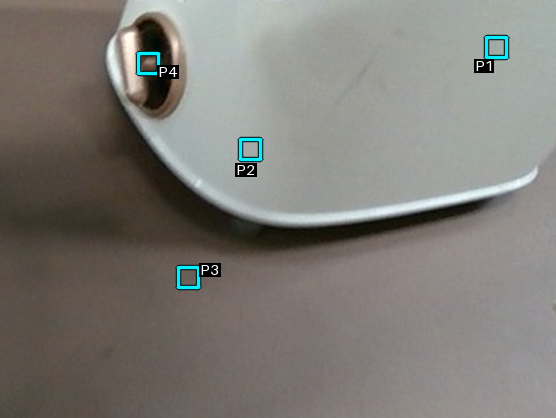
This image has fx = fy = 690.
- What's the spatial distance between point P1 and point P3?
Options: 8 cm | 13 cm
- 13 cm
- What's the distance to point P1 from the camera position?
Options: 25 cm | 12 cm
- 25 cm
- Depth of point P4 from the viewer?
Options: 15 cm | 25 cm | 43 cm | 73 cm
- 25 cm
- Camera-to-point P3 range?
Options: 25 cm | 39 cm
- 25 cm
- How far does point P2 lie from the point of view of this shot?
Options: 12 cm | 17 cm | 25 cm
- 25 cm
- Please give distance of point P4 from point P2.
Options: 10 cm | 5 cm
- 5 cm
